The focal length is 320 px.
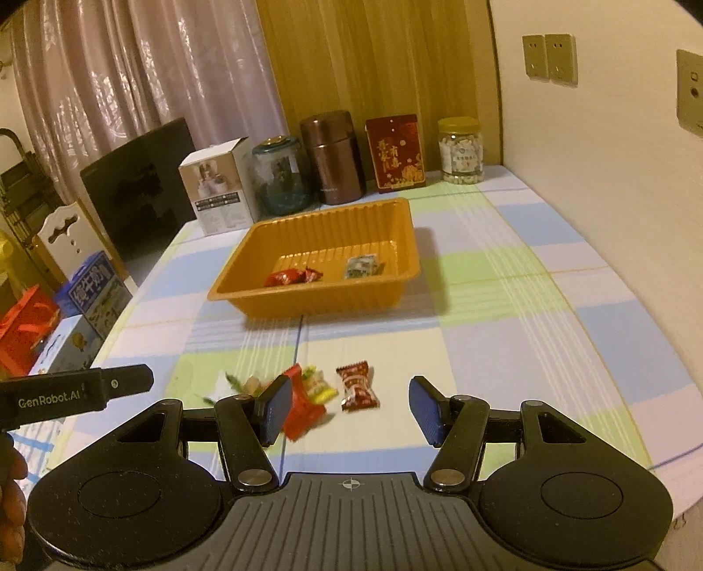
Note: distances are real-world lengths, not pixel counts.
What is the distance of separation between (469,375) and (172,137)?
3.460ft

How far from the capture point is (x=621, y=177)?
31.5 cm

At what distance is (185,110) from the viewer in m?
1.306

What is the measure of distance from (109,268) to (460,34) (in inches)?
47.07

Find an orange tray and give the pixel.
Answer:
(233,292)

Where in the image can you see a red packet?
(299, 413)

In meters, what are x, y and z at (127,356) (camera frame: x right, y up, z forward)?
(-0.359, -0.084, 0.437)

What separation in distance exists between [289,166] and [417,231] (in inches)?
11.92

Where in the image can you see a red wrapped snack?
(286, 277)

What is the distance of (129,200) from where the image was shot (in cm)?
81.6

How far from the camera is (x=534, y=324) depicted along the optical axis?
0.346m

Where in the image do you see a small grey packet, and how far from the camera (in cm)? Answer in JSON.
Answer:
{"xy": [361, 267], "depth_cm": 45.6}

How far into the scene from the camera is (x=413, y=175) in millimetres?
659

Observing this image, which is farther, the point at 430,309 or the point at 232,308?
the point at 232,308

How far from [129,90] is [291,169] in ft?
4.494

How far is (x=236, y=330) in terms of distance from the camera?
0.442 metres

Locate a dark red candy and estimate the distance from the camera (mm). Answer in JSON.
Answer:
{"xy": [358, 387], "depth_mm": 317}

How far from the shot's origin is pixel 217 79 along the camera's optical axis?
47.81 inches

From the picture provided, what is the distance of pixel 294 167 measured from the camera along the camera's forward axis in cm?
64.1

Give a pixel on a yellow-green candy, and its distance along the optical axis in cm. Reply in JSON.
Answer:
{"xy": [317, 387], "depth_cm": 33.1}

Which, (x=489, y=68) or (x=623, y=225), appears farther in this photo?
(x=489, y=68)

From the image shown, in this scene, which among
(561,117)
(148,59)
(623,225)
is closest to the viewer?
(623,225)

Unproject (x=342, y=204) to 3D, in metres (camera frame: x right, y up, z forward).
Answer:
(-0.020, 0.214, 0.689)
